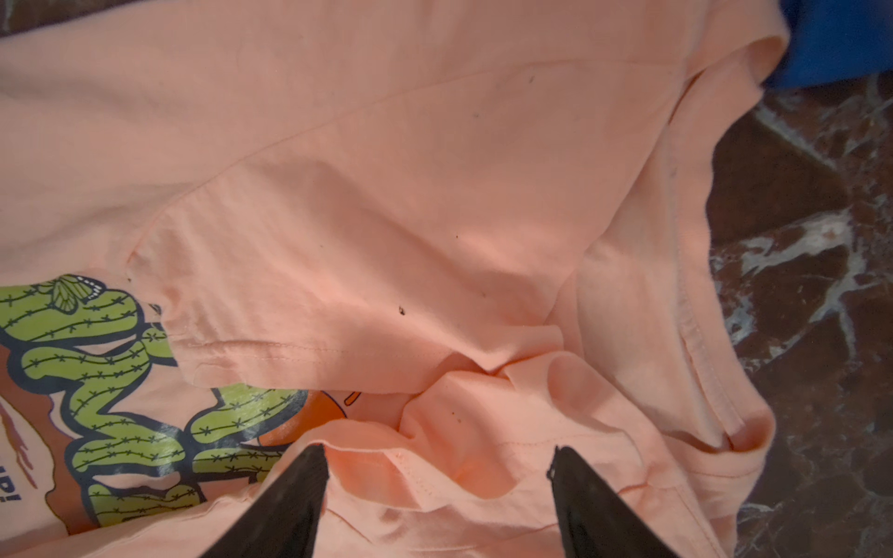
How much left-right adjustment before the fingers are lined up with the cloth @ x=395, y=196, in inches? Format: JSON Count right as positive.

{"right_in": -0.7}

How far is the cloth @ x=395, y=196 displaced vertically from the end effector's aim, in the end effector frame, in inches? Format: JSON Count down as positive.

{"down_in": -2.2}

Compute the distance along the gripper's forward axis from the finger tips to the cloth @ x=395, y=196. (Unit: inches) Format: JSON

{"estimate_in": 3.3}

